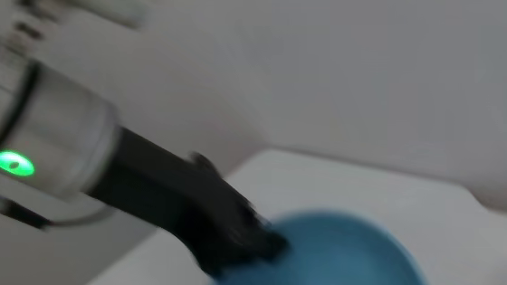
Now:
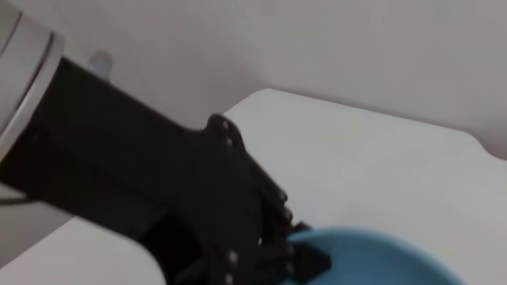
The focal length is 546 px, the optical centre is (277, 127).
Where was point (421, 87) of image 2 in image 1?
[412, 143]
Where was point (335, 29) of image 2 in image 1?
[329, 92]
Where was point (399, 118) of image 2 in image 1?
[395, 174]
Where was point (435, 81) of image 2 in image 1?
[424, 138]
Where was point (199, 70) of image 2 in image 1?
[203, 132]
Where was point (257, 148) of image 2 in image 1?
[260, 207]
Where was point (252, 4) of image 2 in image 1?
[251, 70]
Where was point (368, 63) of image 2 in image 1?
[361, 122]
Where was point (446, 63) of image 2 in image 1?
[433, 121]
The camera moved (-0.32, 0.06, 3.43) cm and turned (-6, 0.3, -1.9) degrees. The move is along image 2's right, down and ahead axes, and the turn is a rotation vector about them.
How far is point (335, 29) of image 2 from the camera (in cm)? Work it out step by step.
Same point in image 1: (329, 92)
Lens distortion: small
With the camera's turn undone = (329, 92) rotated by (6, -0.3, 1.9) degrees = (329, 36)
Shift in y = 36 - 29 = 7 px, too small to triangulate
Depth by eye ≈ 60.3 cm
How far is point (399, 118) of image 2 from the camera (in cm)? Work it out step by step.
Same point in image 1: (395, 174)
Lens distortion: small
With the camera's turn undone = (395, 174) rotated by (6, -0.3, 1.9) degrees = (391, 121)
Shift in x = 391 - 399 = -8 px, too small to triangulate
Depth by eye ≈ 61.8 cm
